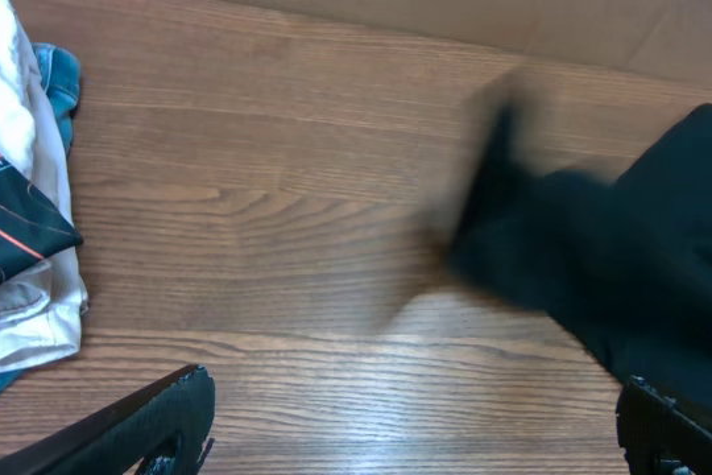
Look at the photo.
1. When adding a border on one side to centre the white garment near 41,298, which side gets the border, right or left?
A) left B) right
A
2. From which side should air be blown at the black cloth near 688,323 to move it away from the photo's middle, left or right?
A) right B) left
B
